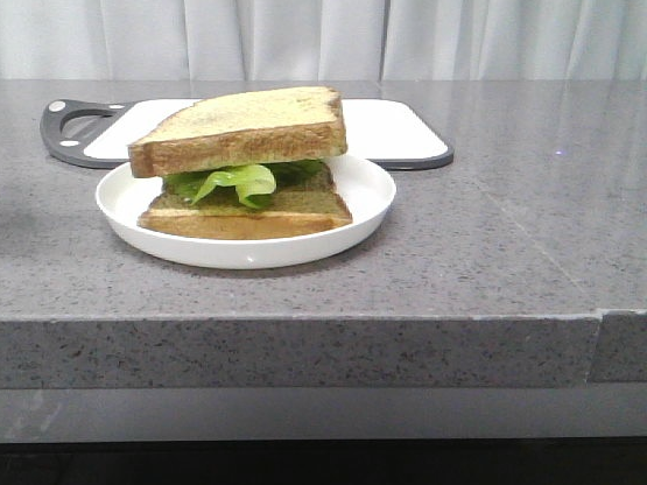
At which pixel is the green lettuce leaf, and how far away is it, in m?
(195, 185), 0.316 m
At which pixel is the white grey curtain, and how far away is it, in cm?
(20, 21), 83.0 cm
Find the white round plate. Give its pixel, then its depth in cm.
(121, 197), 37.1 cm
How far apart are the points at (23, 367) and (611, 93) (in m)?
0.918
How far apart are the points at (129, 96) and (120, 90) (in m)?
0.016
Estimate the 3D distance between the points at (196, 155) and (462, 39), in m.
0.681
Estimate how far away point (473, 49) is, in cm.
84.9
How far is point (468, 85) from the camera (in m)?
0.863
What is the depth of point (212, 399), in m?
0.300
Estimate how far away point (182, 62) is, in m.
0.836
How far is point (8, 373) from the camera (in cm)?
26.8
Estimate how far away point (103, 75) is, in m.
0.848
